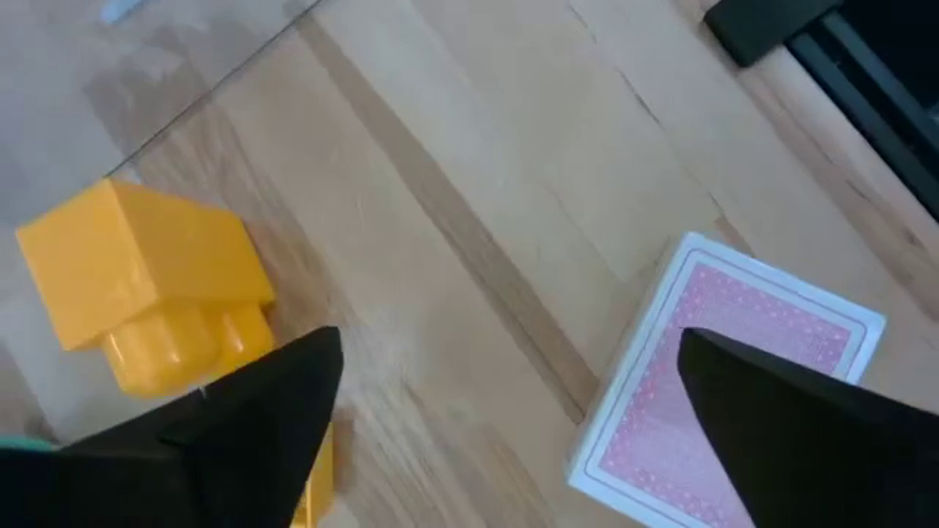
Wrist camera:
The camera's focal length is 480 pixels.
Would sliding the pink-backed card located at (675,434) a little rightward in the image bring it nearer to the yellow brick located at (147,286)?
No
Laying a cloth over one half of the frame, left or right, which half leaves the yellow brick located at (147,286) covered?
Left
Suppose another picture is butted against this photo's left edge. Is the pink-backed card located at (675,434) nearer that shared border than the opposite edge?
No
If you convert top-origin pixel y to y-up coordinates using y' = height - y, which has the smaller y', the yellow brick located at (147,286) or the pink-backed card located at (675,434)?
The pink-backed card
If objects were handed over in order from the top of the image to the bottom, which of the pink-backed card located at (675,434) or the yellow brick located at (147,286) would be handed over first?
The yellow brick
